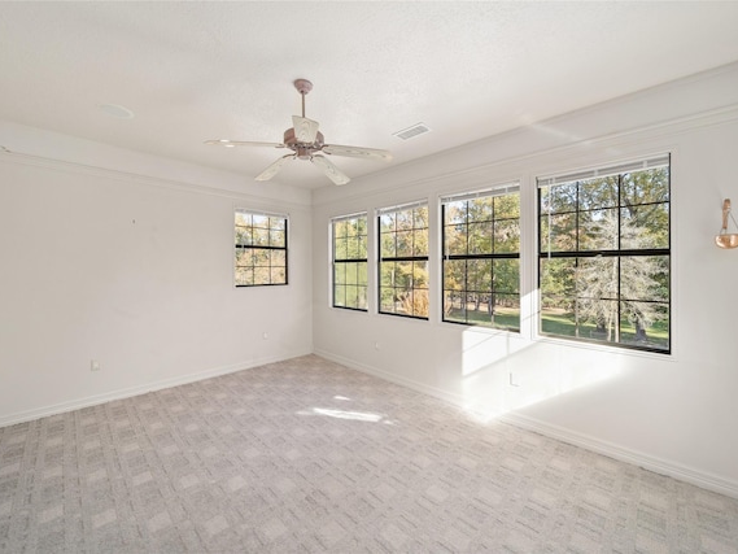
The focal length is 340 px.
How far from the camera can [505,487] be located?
228 cm

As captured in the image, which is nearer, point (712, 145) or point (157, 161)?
point (712, 145)

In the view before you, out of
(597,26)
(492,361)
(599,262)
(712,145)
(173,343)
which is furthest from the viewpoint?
(173,343)

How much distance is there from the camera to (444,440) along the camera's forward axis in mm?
2898

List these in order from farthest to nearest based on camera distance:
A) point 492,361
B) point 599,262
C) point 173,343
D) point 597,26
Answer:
point 173,343, point 492,361, point 599,262, point 597,26

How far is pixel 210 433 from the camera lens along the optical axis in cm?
298

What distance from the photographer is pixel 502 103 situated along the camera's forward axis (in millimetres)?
2697

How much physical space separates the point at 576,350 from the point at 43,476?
163 inches

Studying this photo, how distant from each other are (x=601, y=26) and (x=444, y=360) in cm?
307

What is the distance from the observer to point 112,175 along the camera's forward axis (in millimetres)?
3703

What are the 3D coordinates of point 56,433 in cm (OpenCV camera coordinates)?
(-276, 138, 297)

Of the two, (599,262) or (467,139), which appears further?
(467,139)

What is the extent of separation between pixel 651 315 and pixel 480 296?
1.41 m

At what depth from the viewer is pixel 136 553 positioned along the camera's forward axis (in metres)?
1.73

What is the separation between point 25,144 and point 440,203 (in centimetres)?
414

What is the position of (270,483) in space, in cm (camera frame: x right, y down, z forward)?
(-67, 141, 231)

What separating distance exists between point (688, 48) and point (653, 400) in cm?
234

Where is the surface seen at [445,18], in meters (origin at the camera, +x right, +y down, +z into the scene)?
(0.41, -1.37, 1.80)

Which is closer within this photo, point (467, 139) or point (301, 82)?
point (301, 82)

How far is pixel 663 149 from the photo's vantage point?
96.9 inches

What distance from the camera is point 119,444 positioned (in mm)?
2799

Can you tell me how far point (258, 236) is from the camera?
508cm

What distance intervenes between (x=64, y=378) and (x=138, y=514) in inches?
90.1
